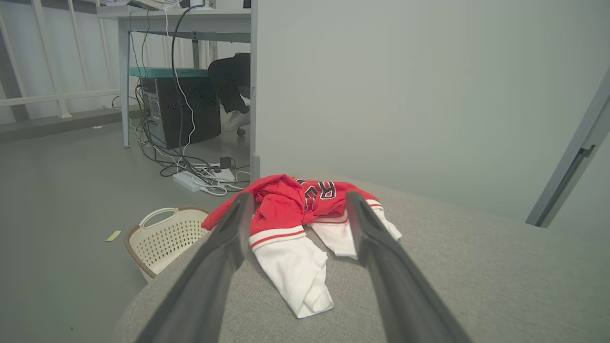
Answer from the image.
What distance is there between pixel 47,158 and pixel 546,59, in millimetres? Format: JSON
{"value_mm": 2271}

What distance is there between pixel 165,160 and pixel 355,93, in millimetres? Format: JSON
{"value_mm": 1251}

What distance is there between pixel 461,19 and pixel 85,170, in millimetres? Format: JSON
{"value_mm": 1773}

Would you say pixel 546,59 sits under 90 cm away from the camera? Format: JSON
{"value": true}

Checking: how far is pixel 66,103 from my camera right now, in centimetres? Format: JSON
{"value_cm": 171.4}

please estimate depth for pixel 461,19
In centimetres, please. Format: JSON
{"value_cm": 58.1}

